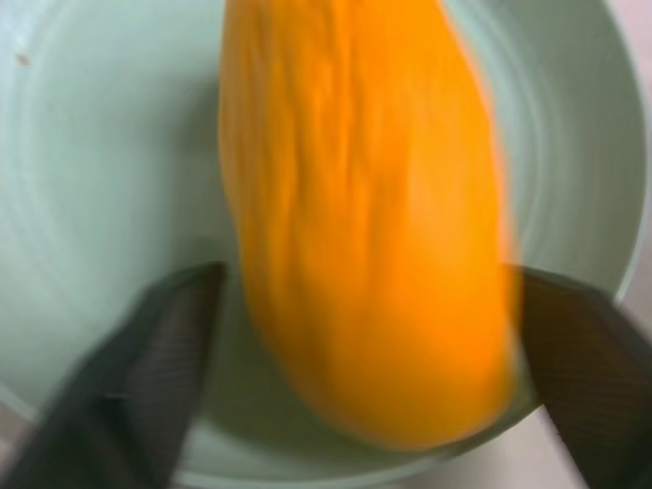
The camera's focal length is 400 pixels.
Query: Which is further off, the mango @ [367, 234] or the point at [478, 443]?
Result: The point at [478, 443]
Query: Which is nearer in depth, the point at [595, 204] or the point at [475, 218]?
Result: The point at [475, 218]
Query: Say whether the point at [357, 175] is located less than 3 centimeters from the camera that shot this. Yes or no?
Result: No
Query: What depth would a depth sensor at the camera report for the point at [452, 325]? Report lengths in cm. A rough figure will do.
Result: Roughly 7 centimeters
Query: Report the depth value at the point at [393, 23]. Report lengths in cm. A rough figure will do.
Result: Roughly 6 centimeters
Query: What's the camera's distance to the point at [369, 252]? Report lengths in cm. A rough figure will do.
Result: Roughly 6 centimeters
